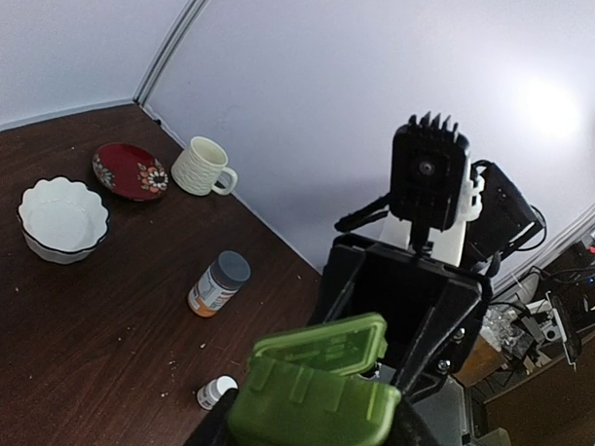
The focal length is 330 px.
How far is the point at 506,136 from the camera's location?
58.7 centimetres

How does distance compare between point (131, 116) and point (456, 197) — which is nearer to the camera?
point (456, 197)

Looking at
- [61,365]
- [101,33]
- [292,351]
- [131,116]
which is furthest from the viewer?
[131,116]

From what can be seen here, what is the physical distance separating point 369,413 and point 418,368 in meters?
0.067

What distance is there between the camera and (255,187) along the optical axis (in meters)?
0.803

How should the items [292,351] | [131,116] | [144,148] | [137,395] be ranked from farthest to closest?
[131,116] > [144,148] > [137,395] > [292,351]

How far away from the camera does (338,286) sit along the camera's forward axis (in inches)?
6.26

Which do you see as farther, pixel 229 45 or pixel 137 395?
pixel 229 45

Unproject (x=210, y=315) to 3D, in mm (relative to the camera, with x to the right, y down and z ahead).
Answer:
(-134, 141, 477)

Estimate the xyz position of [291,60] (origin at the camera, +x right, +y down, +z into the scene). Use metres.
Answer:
(-0.015, -0.359, 0.667)

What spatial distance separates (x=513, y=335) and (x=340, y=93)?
2.594ft

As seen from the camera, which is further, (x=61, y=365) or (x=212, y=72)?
(x=212, y=72)

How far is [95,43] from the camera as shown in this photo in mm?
510

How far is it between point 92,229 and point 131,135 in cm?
31.8

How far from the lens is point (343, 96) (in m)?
0.666

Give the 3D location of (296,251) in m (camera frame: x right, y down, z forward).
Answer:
(-0.003, 0.073, 0.835)

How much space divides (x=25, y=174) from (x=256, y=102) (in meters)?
0.511

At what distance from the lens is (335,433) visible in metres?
0.060

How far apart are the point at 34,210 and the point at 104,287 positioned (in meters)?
0.156

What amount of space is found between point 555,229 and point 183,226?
2.702 feet

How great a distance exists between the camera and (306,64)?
66.2cm

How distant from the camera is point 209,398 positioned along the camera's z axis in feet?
1.180

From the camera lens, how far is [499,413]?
220.4cm
